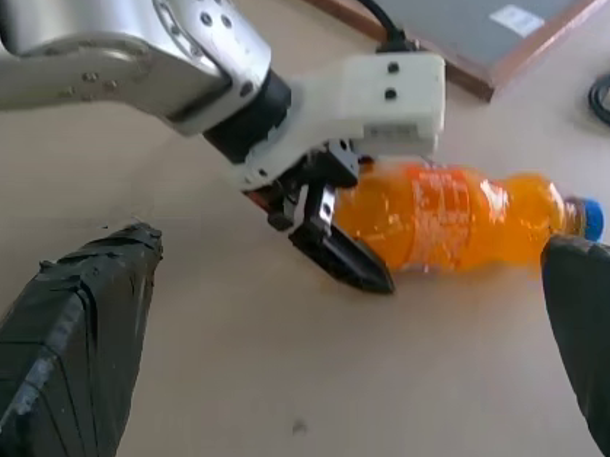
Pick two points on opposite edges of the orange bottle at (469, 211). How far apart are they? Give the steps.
True size ≈ 5.9 cm
Edge pixels: (469, 169), (469, 268)
Apparent size = 268 − 169 = 99 px
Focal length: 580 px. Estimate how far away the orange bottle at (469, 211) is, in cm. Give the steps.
Depth = focal length × true size ÷ apparent size = 580 × 5.9 ÷ 99 = 34.6 cm
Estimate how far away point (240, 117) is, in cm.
28.1
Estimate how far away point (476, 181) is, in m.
0.34
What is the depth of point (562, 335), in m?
0.10
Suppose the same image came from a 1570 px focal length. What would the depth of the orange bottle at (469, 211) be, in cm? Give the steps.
Depth = focal length × true size ÷ apparent size = 1570 × 5.9 ÷ 99 = 93.6 cm
